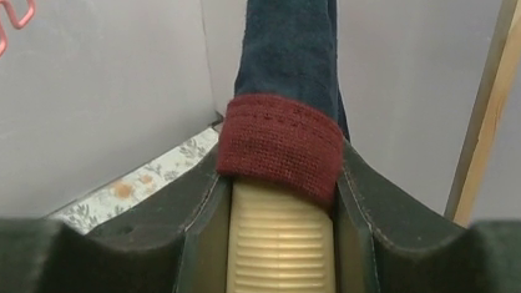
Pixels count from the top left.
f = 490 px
Any idea how wide the maroon-edged strap at <281, 141> is?
17 millimeters

Guess how far the maroon-edged strap at <281, 141> is from the lens.
98 millimeters

The maroon-edged strap at <281, 141>, length end to end?
27 millimeters

